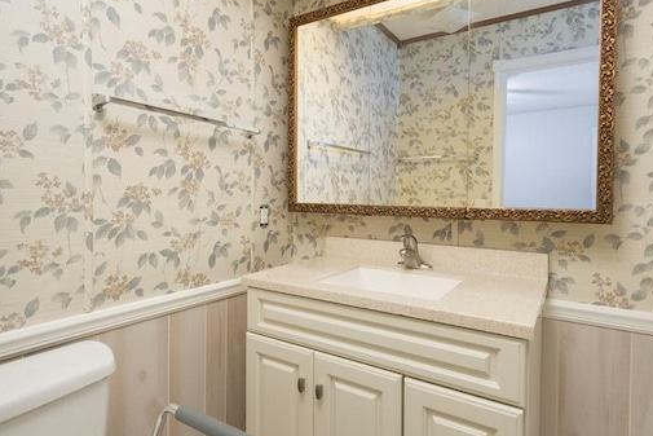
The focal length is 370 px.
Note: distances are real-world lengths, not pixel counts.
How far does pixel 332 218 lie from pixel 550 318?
3.12 feet

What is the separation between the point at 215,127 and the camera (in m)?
1.41

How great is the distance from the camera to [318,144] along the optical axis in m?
1.70

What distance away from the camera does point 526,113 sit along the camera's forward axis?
1.21m

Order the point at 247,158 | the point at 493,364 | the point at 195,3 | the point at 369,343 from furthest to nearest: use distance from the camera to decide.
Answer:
the point at 247,158, the point at 195,3, the point at 369,343, the point at 493,364

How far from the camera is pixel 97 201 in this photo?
3.67 ft

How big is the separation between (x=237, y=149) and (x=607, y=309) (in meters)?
1.42

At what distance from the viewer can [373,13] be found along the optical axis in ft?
4.97

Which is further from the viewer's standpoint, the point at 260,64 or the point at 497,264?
the point at 260,64

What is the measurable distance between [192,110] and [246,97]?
27cm

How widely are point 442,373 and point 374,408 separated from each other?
238 millimetres

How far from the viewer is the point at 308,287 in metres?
1.17

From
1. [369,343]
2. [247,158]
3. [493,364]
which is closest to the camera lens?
[493,364]

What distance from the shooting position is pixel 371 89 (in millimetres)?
1551

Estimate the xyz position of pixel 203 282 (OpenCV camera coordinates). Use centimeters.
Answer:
(-45, 24, 142)

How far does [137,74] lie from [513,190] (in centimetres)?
128

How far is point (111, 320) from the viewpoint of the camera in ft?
3.81

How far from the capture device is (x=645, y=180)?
3.49 ft

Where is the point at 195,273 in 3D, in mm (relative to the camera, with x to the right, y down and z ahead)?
(-470, 200, 1390)

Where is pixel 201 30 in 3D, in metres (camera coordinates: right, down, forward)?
(-0.45, -0.67, 1.34)

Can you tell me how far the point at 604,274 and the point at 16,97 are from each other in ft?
5.69

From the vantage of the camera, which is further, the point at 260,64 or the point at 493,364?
the point at 260,64

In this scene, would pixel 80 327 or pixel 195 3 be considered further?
pixel 195 3
